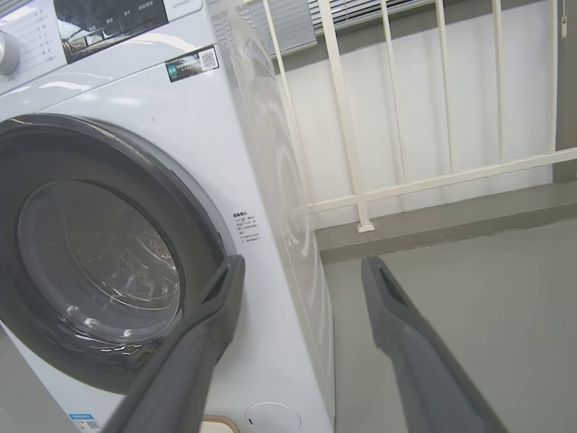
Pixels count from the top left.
The spot at [363, 37] is at a depth of one hundred nine centimetres.
Measured from the camera, the closer of the spot at [234, 102] and the spot at [356, 248] is the spot at [234, 102].
distance from the spot at [356, 248] to the spot at [324, 260] is roughly fourteen centimetres
The spot at [324, 260] is at a depth of one hundred twenty-two centimetres.
